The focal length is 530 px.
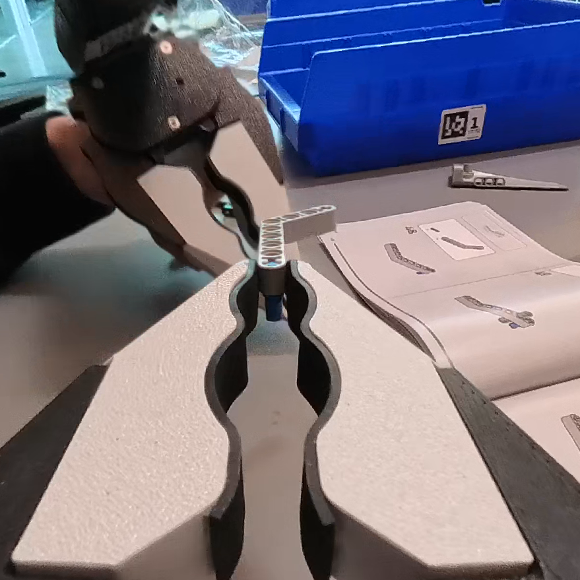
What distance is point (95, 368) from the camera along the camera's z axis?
93 millimetres

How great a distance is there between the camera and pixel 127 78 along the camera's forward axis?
0.878ft

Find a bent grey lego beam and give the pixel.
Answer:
(287, 228)

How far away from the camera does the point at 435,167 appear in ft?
1.562

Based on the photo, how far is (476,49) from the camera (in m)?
0.433

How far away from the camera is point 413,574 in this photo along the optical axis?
0.206 feet

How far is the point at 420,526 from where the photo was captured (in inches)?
2.64

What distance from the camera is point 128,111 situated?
26.4cm

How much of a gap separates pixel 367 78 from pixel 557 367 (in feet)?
0.923

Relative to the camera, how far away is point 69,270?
361mm

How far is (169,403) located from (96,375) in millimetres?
15

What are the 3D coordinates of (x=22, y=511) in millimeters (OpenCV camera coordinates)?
(-35, 29, 67)

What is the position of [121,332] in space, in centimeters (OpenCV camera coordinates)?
(-9.6, 2.5, 29.8)

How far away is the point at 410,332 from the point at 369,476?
18.3 cm
